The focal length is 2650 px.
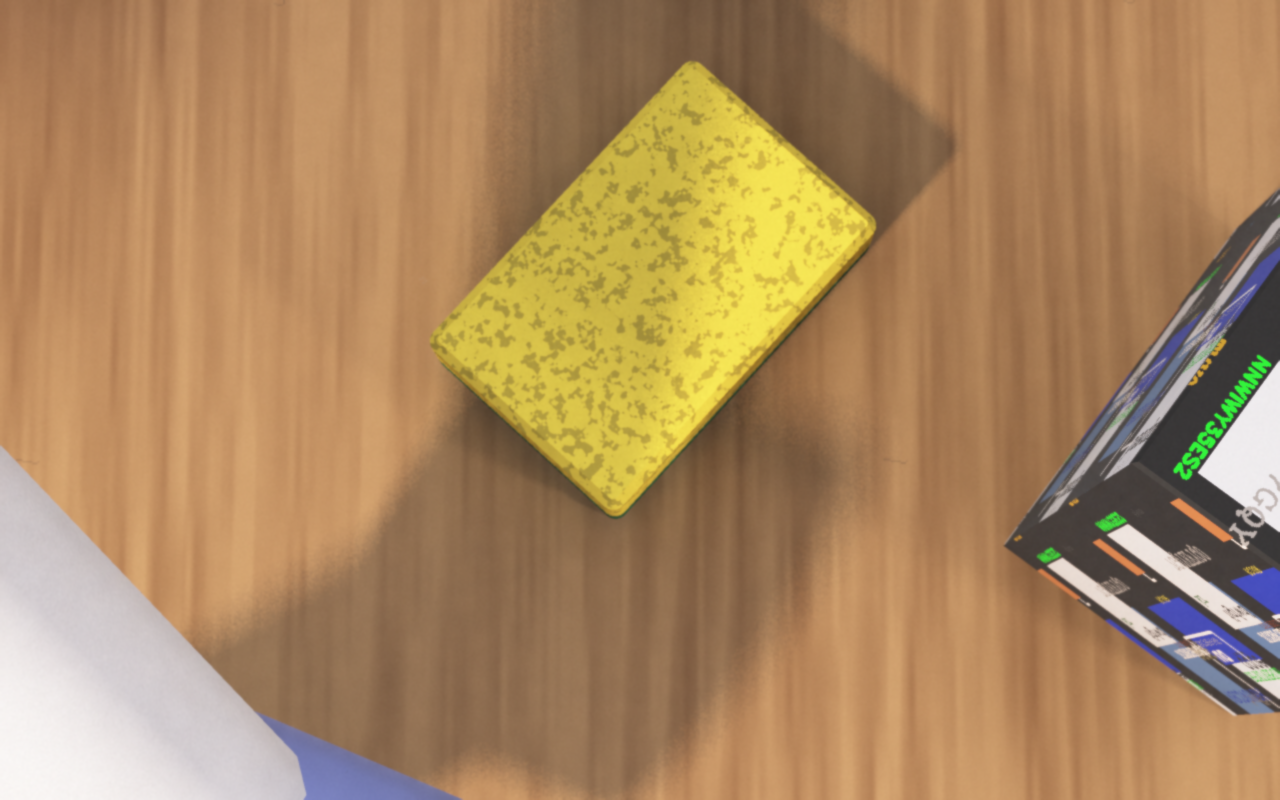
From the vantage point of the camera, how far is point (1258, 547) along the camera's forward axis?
425mm

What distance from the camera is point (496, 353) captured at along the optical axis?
579 mm

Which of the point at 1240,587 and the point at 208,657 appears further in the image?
the point at 208,657

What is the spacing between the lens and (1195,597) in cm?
49.5

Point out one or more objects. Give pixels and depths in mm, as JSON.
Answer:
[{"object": "sponge", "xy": [653, 289], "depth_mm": 581}]

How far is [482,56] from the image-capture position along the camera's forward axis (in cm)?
61.5

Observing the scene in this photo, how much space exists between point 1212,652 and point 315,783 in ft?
0.60

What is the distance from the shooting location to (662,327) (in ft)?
1.90

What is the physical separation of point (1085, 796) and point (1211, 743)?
0.100ft

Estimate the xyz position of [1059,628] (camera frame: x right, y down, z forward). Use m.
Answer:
(0.094, 0.051, 0.595)

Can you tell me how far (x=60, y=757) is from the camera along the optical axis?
1.445ft

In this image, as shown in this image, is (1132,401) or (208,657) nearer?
(1132,401)

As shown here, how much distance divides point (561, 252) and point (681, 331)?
3.2 centimetres

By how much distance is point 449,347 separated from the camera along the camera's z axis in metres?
0.58

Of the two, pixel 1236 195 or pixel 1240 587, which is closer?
pixel 1240 587

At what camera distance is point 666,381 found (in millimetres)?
578

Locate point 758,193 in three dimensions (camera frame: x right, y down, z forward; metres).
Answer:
(0.026, -0.045, 0.583)

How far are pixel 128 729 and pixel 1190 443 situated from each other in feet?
0.60
